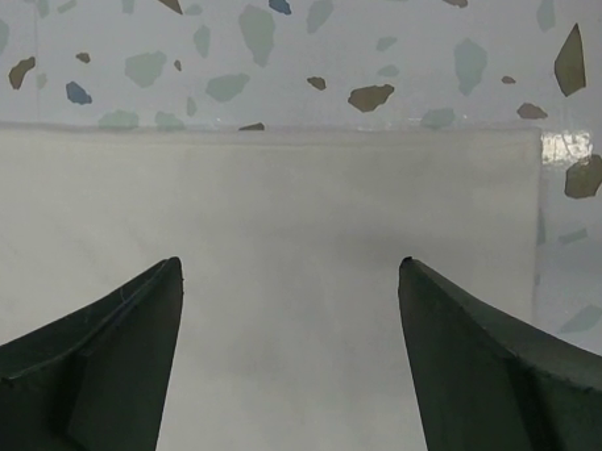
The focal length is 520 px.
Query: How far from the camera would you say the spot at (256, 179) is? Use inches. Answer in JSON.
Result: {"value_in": 9.2}
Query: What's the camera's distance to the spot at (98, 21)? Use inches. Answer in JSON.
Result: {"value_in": 9.6}
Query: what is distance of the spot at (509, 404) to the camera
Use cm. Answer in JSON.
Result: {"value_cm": 7.5}
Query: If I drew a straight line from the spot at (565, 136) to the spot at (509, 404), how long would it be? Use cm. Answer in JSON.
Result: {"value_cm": 16.2}
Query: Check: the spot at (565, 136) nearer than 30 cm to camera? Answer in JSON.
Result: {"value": true}
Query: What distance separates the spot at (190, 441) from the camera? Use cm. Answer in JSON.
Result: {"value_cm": 25.8}
